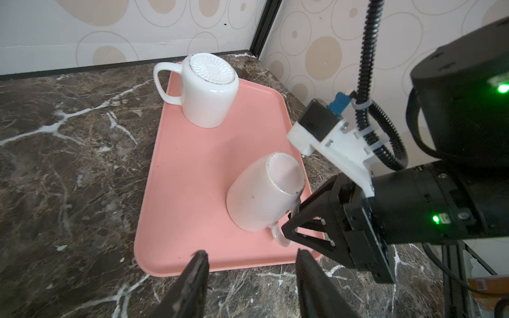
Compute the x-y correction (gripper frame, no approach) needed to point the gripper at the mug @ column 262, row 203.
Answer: Move the gripper 1.3 centimetres right and 5.0 centimetres down.
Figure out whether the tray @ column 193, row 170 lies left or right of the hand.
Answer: Left.
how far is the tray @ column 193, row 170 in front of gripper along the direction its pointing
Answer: The tray @ column 193, row 170 is 17.9 centimetres ahead.
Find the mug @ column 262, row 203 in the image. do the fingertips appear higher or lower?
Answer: In the image, the fingertips appear lower than the mug @ column 262, row 203.
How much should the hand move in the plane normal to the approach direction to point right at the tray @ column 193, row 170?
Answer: Move 8.9 centimetres left and 5.1 centimetres down.
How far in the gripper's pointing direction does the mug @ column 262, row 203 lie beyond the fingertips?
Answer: 10.3 centimetres forward.
